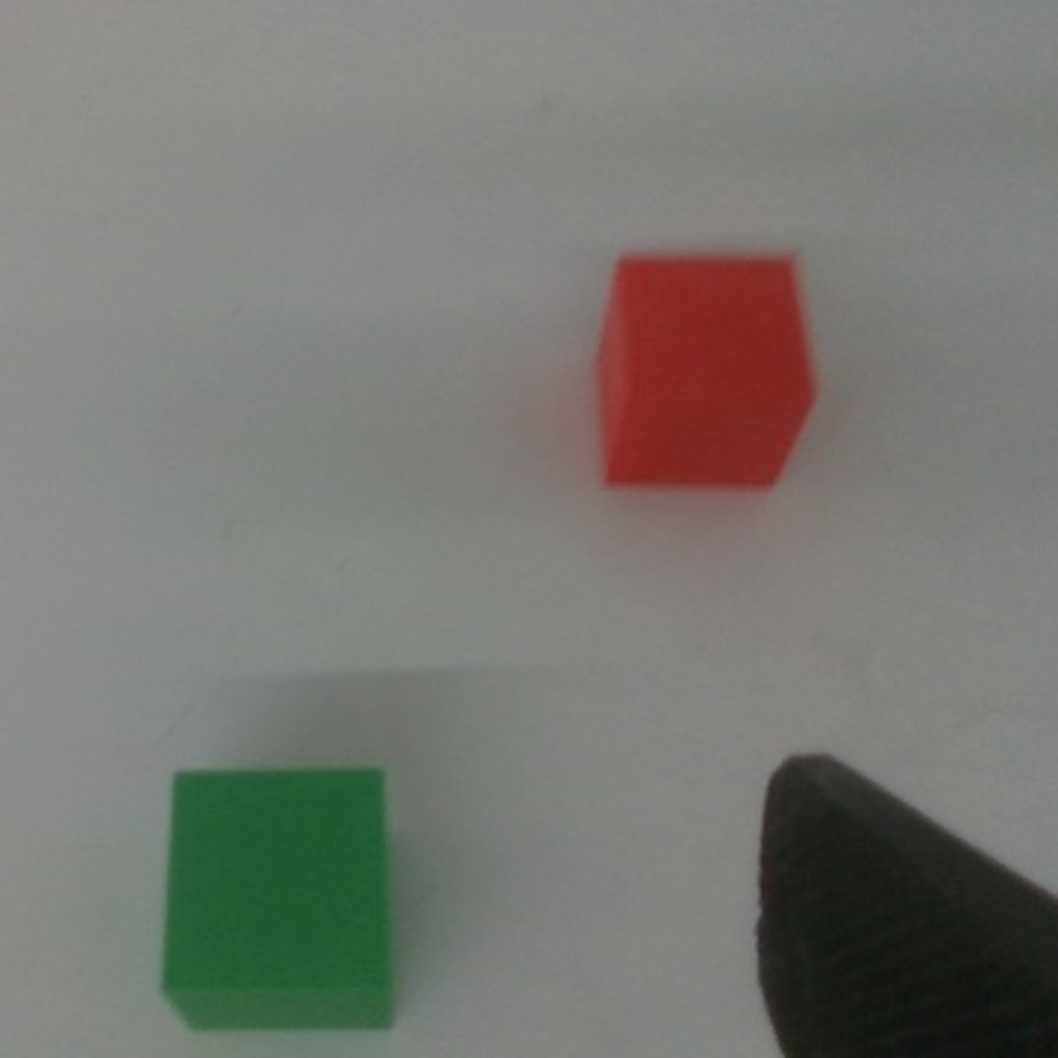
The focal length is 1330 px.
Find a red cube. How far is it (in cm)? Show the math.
Location: (706, 365)
Endpoints: (705, 254), (705, 489)
Apparent span = 489 - 254 = 235 px
Physical span ≈ 7.0 cm
Depth = focal length × physical span / apparent span = 1330 × 7.0 / 235 = 39.6 cm
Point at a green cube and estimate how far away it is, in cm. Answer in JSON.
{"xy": [274, 894], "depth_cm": 29.6}
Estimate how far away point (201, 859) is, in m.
0.30
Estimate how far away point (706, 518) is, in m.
0.40
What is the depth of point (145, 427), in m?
0.43
